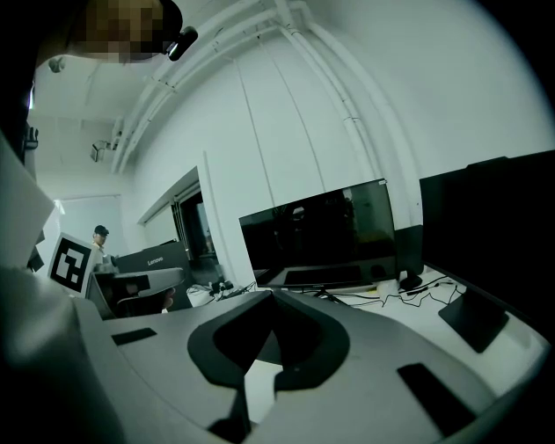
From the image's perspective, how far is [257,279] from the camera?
24.70 inches

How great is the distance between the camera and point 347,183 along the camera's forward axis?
0.63 meters

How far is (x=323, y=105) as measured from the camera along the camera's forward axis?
0.61m

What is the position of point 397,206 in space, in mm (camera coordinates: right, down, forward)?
(591, -80, 522)

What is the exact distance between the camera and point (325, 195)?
0.46m

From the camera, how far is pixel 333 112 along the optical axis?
598mm

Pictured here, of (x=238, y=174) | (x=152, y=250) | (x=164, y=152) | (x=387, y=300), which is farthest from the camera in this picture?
(x=164, y=152)

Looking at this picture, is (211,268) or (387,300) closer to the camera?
(387,300)

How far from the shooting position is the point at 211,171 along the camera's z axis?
0.94m

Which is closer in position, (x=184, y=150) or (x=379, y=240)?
(x=379, y=240)

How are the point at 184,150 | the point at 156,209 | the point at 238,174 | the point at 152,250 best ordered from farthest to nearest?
the point at 156,209 → the point at 184,150 → the point at 238,174 → the point at 152,250

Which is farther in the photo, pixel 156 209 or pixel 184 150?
pixel 156 209

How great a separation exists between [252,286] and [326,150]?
94.7 centimetres

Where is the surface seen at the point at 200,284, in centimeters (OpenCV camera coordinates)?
(-67.0, 54.6, 100.4)

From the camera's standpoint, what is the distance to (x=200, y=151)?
0.97m

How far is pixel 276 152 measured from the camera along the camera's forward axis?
2.434 feet

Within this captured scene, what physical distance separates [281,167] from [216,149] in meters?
0.57

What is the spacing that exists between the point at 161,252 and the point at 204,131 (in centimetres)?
101.6

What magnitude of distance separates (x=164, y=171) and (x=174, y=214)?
55.2 centimetres

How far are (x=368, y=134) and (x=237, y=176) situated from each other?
816 mm

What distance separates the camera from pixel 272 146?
2.452ft

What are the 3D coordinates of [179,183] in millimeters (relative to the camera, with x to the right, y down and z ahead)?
(-1007, -406, 1168)

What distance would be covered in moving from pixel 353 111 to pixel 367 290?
870 millimetres
